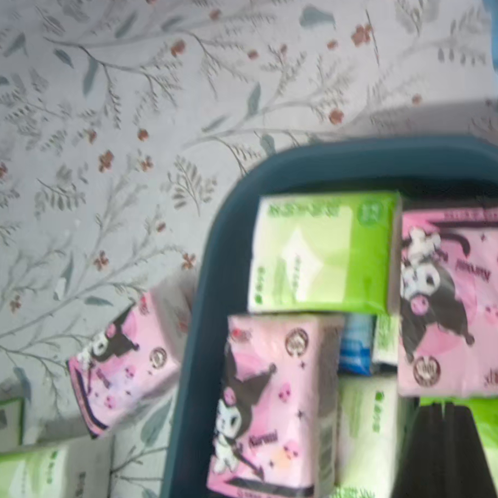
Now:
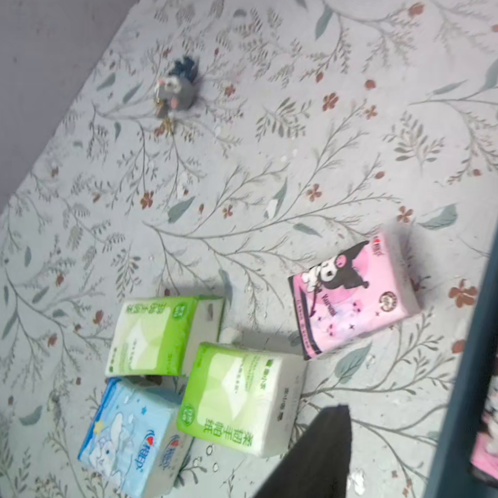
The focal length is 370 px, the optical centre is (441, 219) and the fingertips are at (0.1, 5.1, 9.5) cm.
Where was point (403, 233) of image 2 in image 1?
[187, 281]
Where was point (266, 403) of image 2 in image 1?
[55, 497]
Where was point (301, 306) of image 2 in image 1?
[78, 387]
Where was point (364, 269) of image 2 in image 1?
[133, 332]
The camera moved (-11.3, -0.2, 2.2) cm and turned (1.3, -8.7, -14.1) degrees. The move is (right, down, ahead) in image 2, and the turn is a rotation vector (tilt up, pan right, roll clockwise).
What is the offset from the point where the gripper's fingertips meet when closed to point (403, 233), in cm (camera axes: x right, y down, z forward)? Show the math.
Match in image 1: (187, 281)
Lens distortion: small
Corrected for the turn = (187, 281) rotated by (-1.3, 8.7, 14.1) degrees = (254, 232)
Parallax in x = 254 − 403 = -149 px
Pixels from centre = 254 − 441 = -187 px
Depth = (focal length × move right − pixels from centre × move ahead) ÷ parallax = (370 × (-11.3) − (-187) × 2.2) ÷ (-149) = (-4181 − (-411.4)) ÷ (-149) = -3769.6 ÷ (-149) = 25.3 cm
Right of the camera = (x − centre x) × depth ÷ focal length = (403 − 441) × 25.3 ÷ 370 = -2.6 cm
Down from the camera = (y − centre y) × depth ÷ focal length = (233 − 219) × 25.3 ÷ 370 = 1.0 cm
Offset = (right, down, depth) − fingertips = (-2.6, 1.0, 25.3) − (0.1, 5.1, 9.5) = (-2.7, -4.1, 15.8) cm
Between the fingers? no
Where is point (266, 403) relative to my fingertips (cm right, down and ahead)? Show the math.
Match in image 1: (55, 497)
Lens distortion: small
Corrected for the turn = (55, 497) rotated by (-1.3, 8.7, 14.1) degrees = (106, 387)
Parallax in x = 106 − 266 = -160 px
Pixels from centre = 106 − 441 = -335 px
Depth = (focal length × move right − pixels from centre × move ahead) ÷ parallax = (370 × (-11.3) − (-335) × 2.2) ÷ (-160) = (-4181 − (-737)) ÷ (-160) = -3444 ÷ (-160) = 21.5 cm
Right of the camera ≈ -10.2 cm
Down from the camera ≈ 10.0 cm
Offset = (right, down, depth) − fingertips = (-10.2, 10.0, 21.5) − (0.1, 5.1, 9.5) = (-10.3, 4.9, 12.0) cm
Between the fingers? no
